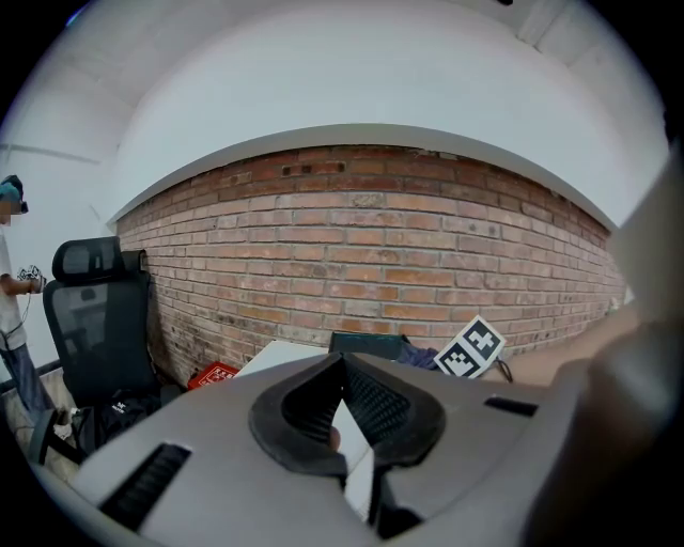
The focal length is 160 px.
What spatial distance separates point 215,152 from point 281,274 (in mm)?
503

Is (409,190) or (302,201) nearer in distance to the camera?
(409,190)

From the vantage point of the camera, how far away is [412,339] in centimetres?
50.5

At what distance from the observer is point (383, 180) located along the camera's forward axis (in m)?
0.47

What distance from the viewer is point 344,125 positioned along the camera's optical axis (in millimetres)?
338

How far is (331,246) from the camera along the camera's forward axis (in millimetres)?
513

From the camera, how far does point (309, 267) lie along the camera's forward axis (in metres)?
0.53

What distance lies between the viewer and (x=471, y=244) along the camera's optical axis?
44.6 centimetres

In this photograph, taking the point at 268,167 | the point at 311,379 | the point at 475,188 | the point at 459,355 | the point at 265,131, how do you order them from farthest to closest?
the point at 268,167, the point at 475,188, the point at 265,131, the point at 459,355, the point at 311,379

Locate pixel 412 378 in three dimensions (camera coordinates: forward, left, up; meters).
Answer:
(0.070, -0.036, -0.054)

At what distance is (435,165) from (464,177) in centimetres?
11.1

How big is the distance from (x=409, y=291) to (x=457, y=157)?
502mm

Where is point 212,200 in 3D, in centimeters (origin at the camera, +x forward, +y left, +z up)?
(56.3, 57.4, 32.2)

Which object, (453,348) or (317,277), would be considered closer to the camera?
(453,348)

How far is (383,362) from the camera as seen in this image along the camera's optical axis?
93 millimetres

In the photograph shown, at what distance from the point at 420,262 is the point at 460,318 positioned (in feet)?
0.83

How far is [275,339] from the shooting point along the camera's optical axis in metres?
0.58

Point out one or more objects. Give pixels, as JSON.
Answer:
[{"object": "black office chair", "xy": [102, 322]}]
